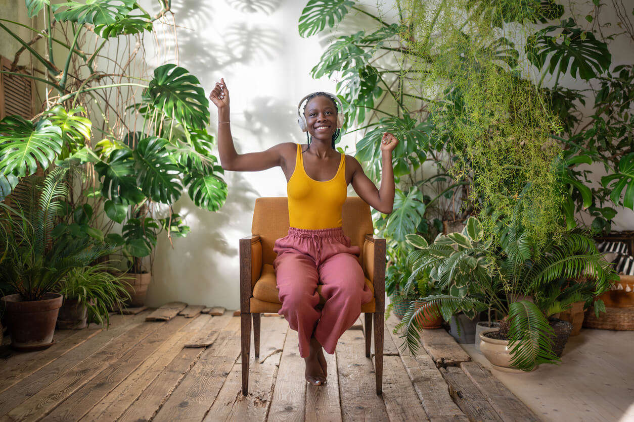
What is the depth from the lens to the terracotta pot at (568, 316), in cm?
288.4
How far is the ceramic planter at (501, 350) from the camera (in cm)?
229.1
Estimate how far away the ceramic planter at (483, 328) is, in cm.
263.7
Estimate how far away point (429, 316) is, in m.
2.326
